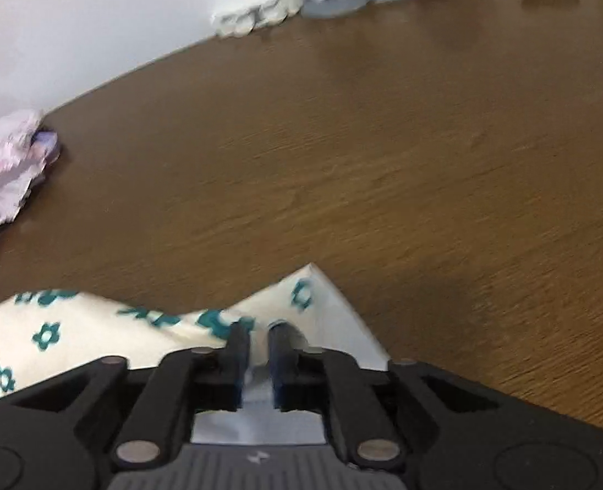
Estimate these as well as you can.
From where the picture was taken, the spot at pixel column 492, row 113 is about 9.6 in away.
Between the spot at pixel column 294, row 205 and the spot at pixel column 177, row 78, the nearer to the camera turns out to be the spot at pixel column 294, row 205.
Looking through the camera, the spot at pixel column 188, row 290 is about 8.4 in away.
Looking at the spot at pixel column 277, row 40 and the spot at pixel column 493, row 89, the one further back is the spot at pixel column 277, row 40.
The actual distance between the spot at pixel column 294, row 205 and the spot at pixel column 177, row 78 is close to 10.7 in.
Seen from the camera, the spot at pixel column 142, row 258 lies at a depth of 9.4 in.
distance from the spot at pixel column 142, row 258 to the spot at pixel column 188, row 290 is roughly 1.9 in
